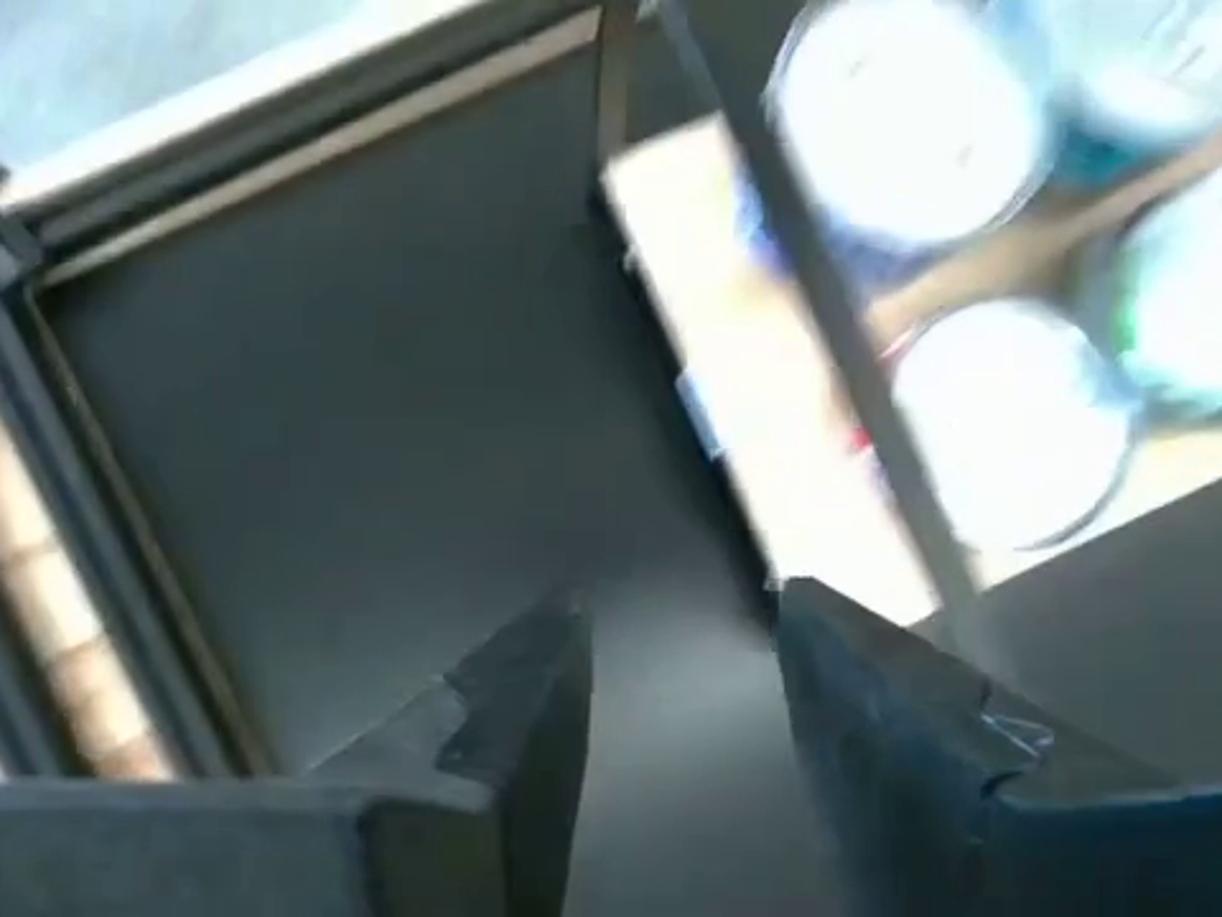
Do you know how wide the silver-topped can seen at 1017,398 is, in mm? Roughly 68 mm.
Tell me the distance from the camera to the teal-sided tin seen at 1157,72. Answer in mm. Roughly 241 mm.
